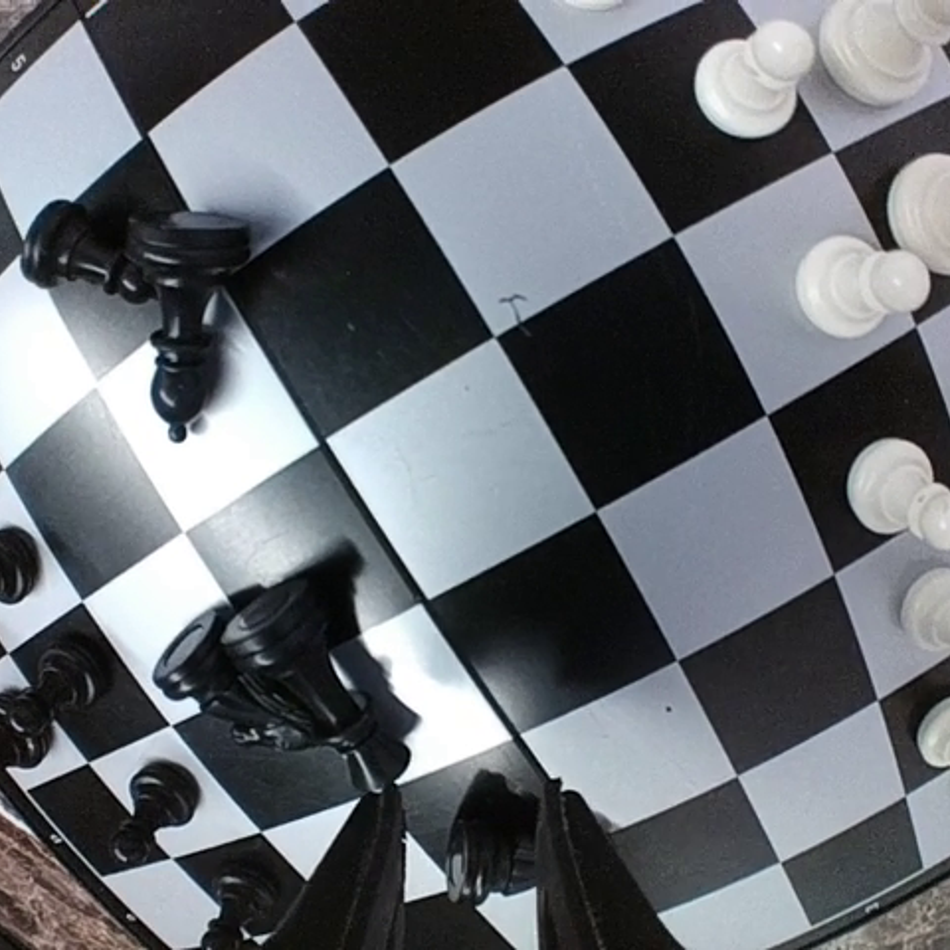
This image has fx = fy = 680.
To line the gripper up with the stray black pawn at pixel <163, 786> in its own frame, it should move 6.6 centimetres left and 2.7 centimetres down.
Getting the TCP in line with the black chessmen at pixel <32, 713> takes 8.3 centimetres left and 0.1 centimetres up.
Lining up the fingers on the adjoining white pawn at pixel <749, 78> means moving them 3.9 centimetres right and 10.4 centimetres up.
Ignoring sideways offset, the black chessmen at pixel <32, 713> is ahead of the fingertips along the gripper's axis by 1.3 centimetres.
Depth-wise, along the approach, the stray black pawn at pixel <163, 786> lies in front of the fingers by 2.3 centimetres.
